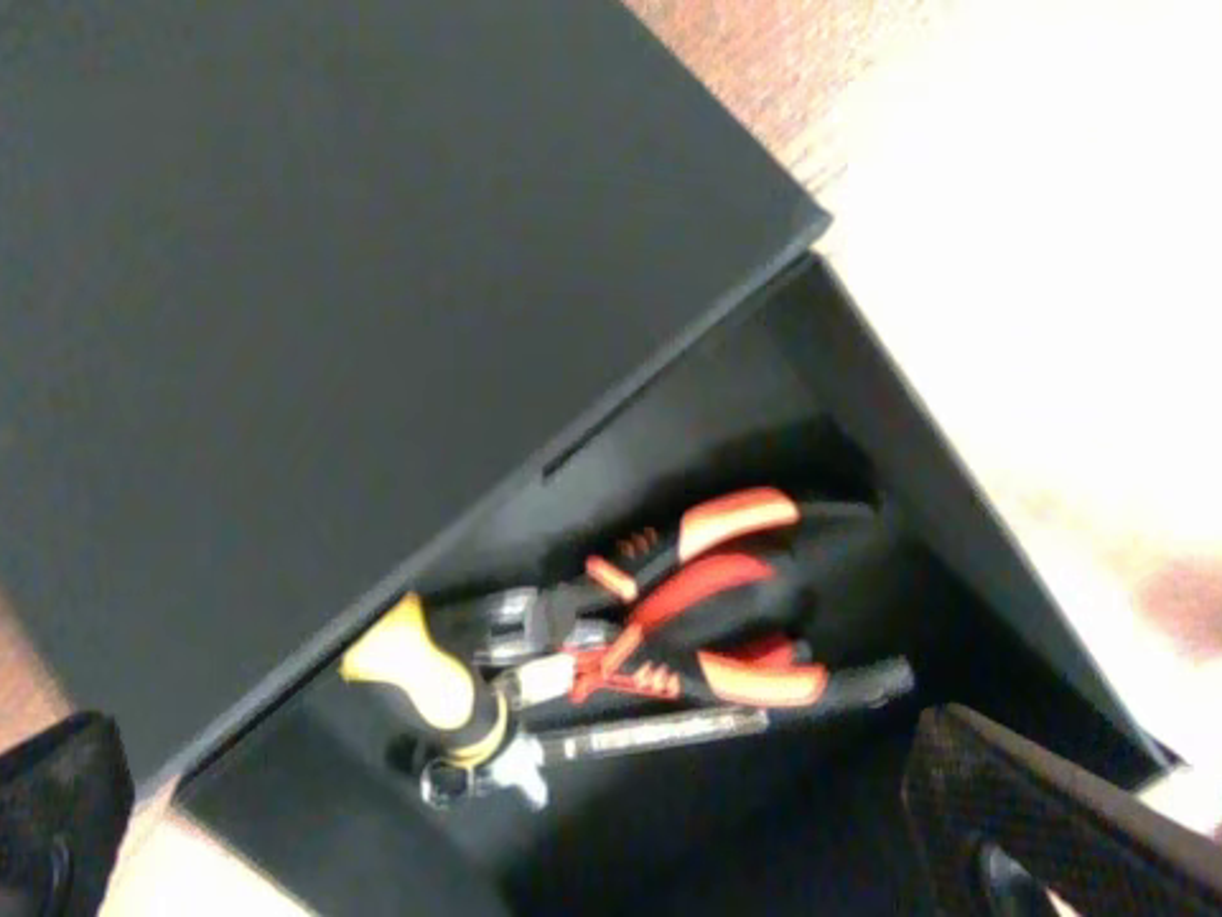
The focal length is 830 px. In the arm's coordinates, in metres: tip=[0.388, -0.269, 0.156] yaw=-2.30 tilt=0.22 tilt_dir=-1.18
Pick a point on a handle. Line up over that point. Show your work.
Handle: at (439, 696)
Spot straight below the gripper: (484, 518)
Offset right in the image ~ -0.011 m
Offset up in the image ~ -0.065 m
Image right, in the arm's axes = (cos(yaw), sin(yaw)) = (cos(-2.30), sin(-2.30)) = (-0.666, -0.746)
Image up, in the arm's axes = (-sin(yaw), cos(yaw)) = (0.746, -0.666)
Move = offset right * image right + offset up * image up = -0.011 * (-0.666, -0.746) + (-0.065) * (0.746, -0.666) = (-0.041, 0.051) m
Goal = tip + move = (0.388, -0.269) + (-0.041, 0.051) = (0.347, -0.218) m
Length of the move = sqrt((-0.041)**2 + 0.051**2) = 0.065 m
Lined up already (within 0.02 m)? 0.065 >= 0.02, so no
